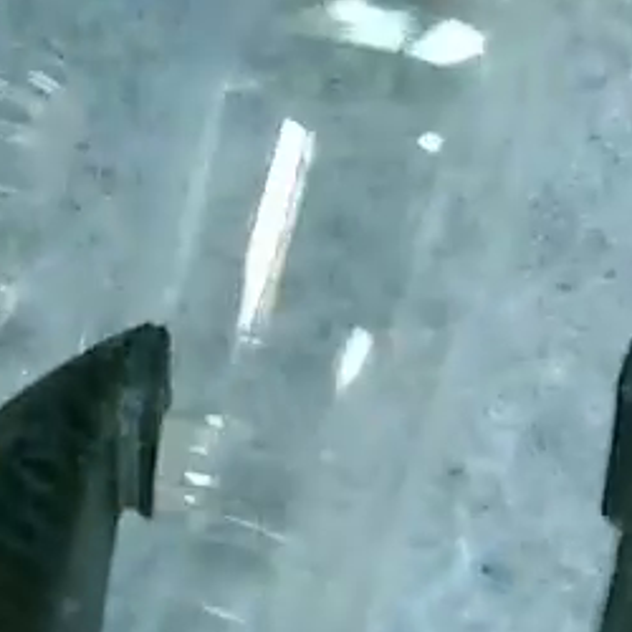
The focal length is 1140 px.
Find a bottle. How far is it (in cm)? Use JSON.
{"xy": [309, 309], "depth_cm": 15.4}
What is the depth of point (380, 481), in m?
0.16
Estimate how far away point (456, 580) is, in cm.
16.7
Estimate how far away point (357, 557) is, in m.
0.17
